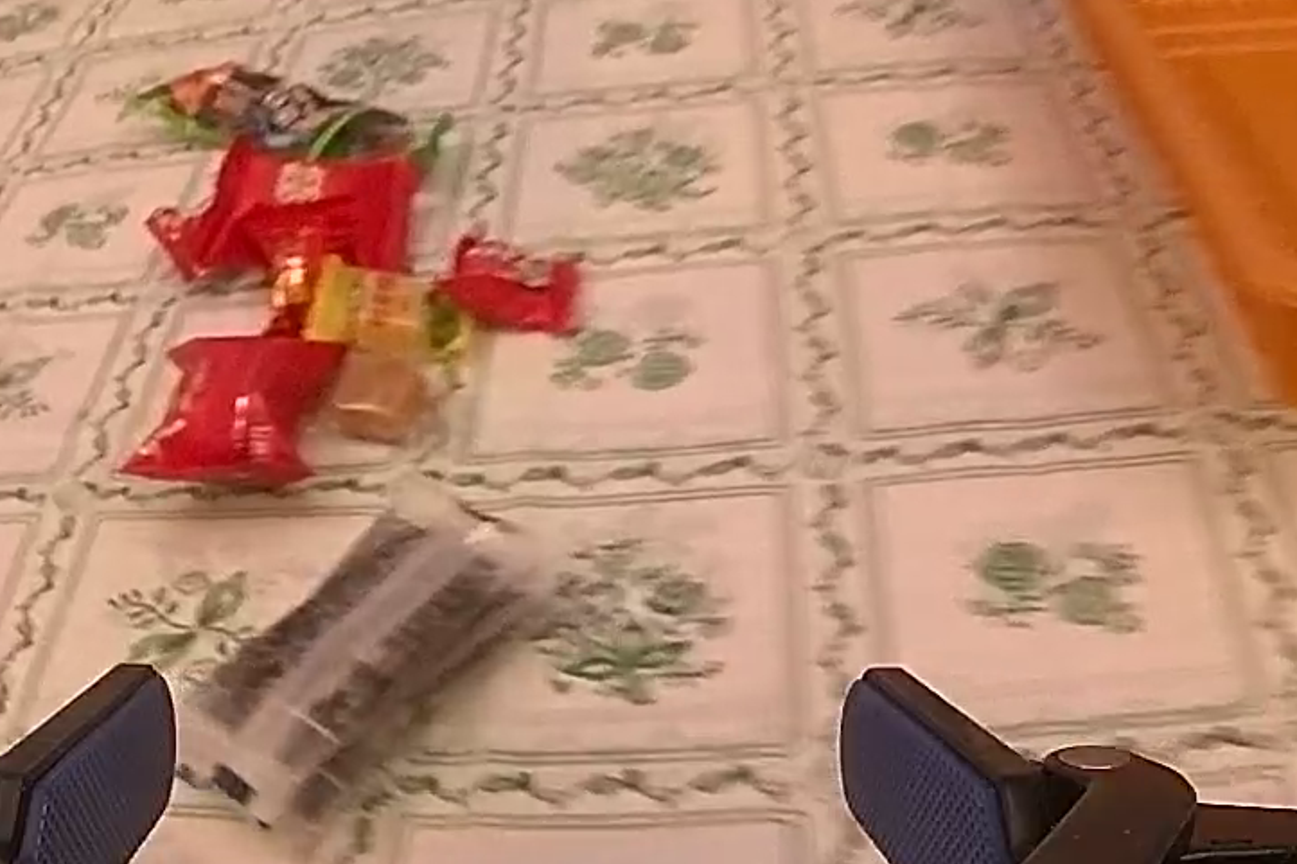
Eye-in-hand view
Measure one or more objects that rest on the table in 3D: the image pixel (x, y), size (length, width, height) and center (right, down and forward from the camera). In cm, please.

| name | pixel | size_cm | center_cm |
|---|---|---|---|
| clear plastic snack packet | [282, 724] | [8.5, 4.9, 2.2] | [-6.4, 5.0, 28.7] |

